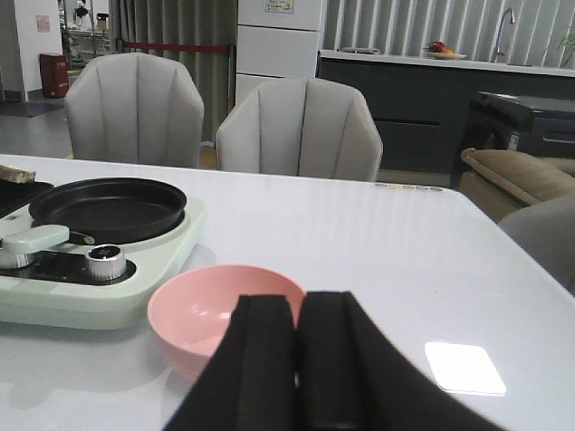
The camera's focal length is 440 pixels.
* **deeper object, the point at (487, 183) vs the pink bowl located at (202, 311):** the point at (487, 183)
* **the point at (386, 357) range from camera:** 8.4 cm
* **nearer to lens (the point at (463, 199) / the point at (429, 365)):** the point at (429, 365)
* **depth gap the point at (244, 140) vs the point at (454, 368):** 88.7 cm
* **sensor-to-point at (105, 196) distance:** 56.5 cm
